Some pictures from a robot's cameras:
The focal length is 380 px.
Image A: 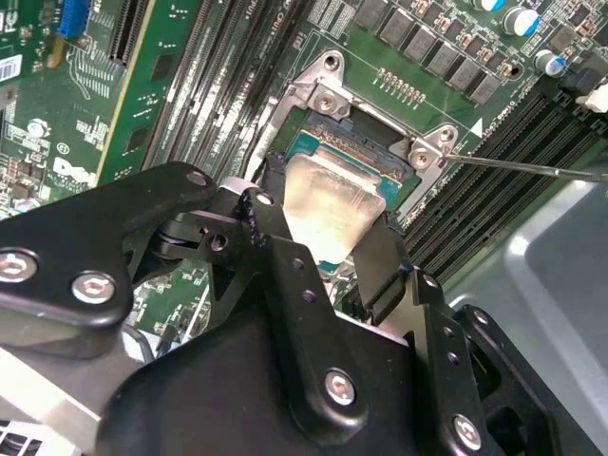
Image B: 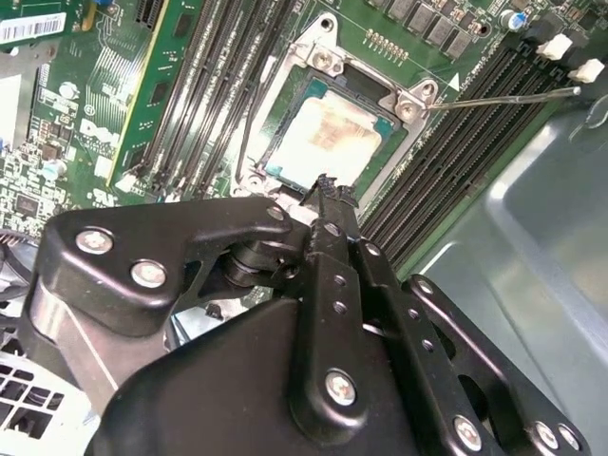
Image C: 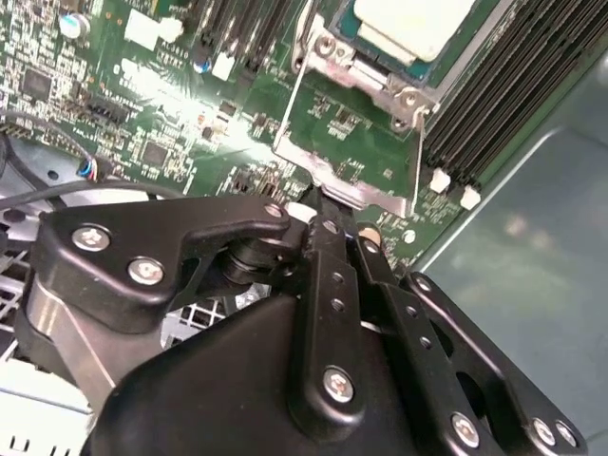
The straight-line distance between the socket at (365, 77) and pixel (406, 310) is five inches.
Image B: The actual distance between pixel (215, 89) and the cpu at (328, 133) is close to two inches.
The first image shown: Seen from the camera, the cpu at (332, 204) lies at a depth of six inches.
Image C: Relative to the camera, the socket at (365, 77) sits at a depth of seven inches.
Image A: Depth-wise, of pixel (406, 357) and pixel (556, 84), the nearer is pixel (406, 357).
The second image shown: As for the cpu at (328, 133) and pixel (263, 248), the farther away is the cpu at (328, 133).
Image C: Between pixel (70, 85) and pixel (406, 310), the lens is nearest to pixel (406, 310).
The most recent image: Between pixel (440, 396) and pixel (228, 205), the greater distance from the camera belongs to pixel (228, 205).
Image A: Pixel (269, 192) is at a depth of five inches.
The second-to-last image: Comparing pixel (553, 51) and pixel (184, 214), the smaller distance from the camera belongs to pixel (184, 214).
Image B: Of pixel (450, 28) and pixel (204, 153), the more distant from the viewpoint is pixel (204, 153).
